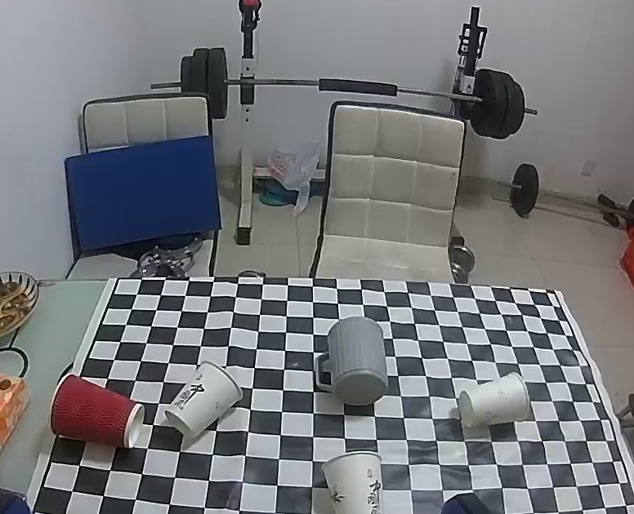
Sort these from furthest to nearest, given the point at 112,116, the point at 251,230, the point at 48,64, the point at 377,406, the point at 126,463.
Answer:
the point at 251,230, the point at 112,116, the point at 48,64, the point at 377,406, the point at 126,463

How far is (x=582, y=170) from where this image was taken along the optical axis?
9.200ft

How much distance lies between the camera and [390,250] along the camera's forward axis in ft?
5.150

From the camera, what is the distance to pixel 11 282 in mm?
842

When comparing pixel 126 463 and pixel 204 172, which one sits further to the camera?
pixel 204 172

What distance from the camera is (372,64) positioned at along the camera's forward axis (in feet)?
7.824

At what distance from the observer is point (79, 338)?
2.526ft

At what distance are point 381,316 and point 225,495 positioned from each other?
0.424m

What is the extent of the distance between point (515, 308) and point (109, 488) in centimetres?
78.1

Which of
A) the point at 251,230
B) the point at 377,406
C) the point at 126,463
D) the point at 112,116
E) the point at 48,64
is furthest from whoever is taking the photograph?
the point at 251,230

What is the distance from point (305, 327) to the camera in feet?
2.731

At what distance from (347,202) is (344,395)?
3.084 feet

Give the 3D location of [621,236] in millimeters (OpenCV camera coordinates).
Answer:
(1937, -219, 2773)

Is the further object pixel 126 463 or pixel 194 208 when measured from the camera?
pixel 194 208

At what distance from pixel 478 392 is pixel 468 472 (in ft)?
0.374

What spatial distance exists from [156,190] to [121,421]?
100.3cm

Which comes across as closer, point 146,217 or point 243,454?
point 243,454

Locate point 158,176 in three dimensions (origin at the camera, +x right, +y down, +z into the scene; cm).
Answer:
(-46.7, -25.4, 145.7)

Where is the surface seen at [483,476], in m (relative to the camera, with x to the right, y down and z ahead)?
(0.243, 0.292, 0.628)

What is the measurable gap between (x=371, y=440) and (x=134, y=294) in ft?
1.628

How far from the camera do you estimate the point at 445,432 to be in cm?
68.2

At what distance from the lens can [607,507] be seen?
592 mm

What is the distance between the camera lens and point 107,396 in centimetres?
59.9
